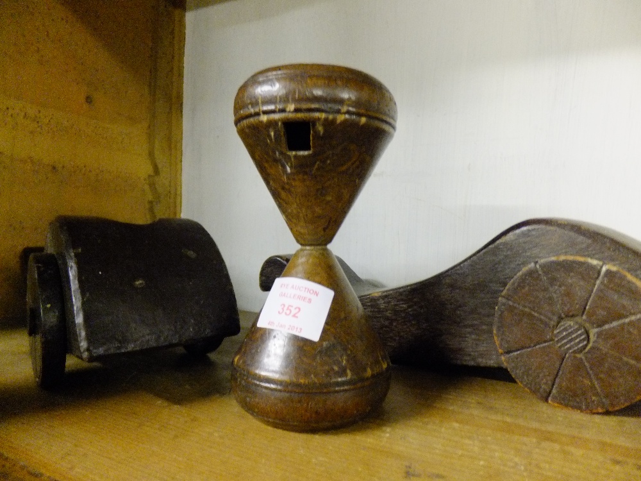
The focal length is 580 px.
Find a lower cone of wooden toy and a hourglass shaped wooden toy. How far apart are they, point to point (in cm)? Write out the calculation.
Lower cone of wooden toy: at (313, 365), depth ≈ 26.4 cm
Hourglass shaped wooden toy: at (314, 201), depth ≈ 28.1 cm
Difference in the image plane ≈ 7.6 cm
Depth difference = 28.1 - 26.4 = 1.7 cm
Straight-line distance = sqrt(difference in the image plane^2 + depth difference^2) = sqrt(7.6^2 + 1.7^2) = 7.8 cm
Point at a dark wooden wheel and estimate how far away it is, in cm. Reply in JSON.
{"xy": [46, 320], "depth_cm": 30.5}
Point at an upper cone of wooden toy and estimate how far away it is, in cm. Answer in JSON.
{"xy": [315, 140], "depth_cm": 26.2}
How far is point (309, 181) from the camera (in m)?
0.274
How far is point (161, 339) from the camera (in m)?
0.318
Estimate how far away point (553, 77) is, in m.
0.412
